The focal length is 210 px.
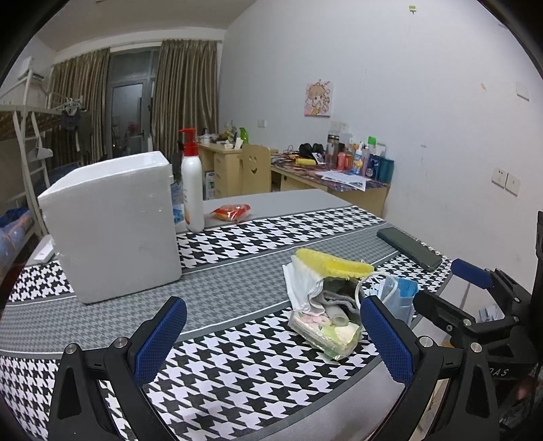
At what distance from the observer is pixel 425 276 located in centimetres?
31.5

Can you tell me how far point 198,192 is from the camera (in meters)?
0.36

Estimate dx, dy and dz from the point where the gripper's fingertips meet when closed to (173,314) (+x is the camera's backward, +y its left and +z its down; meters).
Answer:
(0.040, 0.049, 0.004)

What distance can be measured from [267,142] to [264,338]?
7.351ft

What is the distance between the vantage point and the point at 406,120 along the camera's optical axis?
880mm

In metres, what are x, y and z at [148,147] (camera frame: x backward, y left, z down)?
(-2.995, 2.215, -1.589)

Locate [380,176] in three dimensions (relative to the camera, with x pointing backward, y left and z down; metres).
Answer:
(-1.088, -0.635, -0.352)

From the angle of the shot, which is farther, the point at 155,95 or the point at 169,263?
the point at 155,95

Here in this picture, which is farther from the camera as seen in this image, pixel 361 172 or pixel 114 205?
pixel 361 172

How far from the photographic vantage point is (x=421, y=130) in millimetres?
827

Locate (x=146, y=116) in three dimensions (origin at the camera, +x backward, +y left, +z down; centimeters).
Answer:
(-271.7, 222.4, -210.7)

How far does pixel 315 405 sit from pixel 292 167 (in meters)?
1.12

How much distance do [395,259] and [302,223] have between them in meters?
0.22

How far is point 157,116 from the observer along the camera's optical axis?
2.72m

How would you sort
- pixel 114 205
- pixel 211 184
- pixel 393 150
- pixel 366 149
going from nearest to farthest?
pixel 114 205 < pixel 393 150 < pixel 366 149 < pixel 211 184

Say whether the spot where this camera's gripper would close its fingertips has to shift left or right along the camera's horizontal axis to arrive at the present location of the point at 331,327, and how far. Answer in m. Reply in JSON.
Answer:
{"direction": "right", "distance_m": 0.060}

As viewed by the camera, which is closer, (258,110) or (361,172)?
(361,172)

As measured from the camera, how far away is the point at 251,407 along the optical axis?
0.13 m

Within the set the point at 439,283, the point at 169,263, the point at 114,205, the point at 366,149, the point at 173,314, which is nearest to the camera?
the point at 173,314

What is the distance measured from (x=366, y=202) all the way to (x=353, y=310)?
93.4 centimetres

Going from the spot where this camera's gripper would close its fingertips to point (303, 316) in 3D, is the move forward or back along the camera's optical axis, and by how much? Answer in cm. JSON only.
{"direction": "forward", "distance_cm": 7.6}

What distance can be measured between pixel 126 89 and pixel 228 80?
6.085 ft

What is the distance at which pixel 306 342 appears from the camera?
20.3 cm

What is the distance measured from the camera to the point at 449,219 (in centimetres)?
81.5

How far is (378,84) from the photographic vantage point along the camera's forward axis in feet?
3.06

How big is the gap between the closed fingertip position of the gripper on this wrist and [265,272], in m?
0.18

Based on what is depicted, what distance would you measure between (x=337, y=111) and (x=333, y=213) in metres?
1.17
